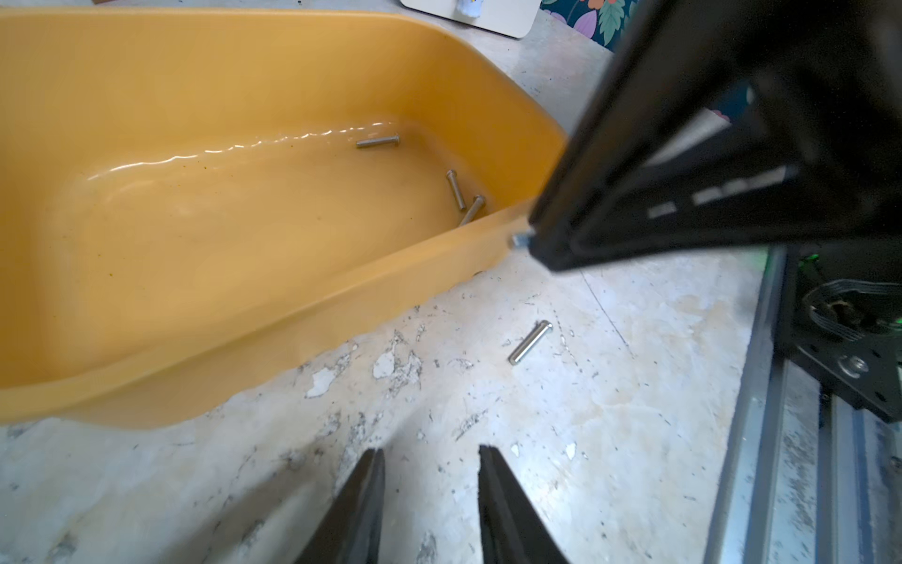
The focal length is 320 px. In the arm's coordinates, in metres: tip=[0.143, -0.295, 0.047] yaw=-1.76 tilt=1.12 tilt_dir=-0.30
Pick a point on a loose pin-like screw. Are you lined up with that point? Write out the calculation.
Loose pin-like screw: pixel (529, 342)
Spot straight below the gripper: (415, 479)
Offset right in the image ≈ 0.060 m
Offset up in the image ≈ 0.062 m
Image right, in the arm's axes = (cos(yaw), sin(yaw)) = (cos(-1.76), sin(-1.76)) = (-0.188, -0.982)
Image up, in the arm's axes = (-sin(yaw), cos(yaw)) = (0.982, -0.188)
Move = offset right · image right + offset up · image up = 0.060 · (-0.188, -0.982) + 0.062 · (0.982, -0.188) = (0.050, -0.071) m
Goal = tip + move = (0.143, -0.295) + (0.050, -0.071) = (0.193, -0.366) m
Distance to move = √(0.050² + (-0.071)²) = 0.087 m
Lined up (within 0.02 m)? 0.087 ≥ 0.02, so no
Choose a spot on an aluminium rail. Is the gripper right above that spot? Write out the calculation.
Aluminium rail: pixel (762, 390)
Spot straight below the gripper: (415, 479)
Offset right in the image ≈ 0.217 m
Offset up in the image ≈ 0.049 m
Image right, in the arm's axes = (cos(yaw), sin(yaw)) = (cos(-1.76), sin(-1.76)) = (-0.188, -0.982)
Image up, in the arm's axes = (-sin(yaw), cos(yaw)) = (0.982, -0.188)
Move = offset right · image right + offset up · image up = 0.217 · (-0.188, -0.982) + 0.049 · (0.982, -0.188) = (0.007, -0.222) m
Goal = tip + move = (0.143, -0.295) + (0.007, -0.222) = (0.150, -0.517) m
Distance to move = √(0.007² + (-0.222)²) = 0.222 m
Lined up (within 0.02 m)? 0.222 ≥ 0.02, so no
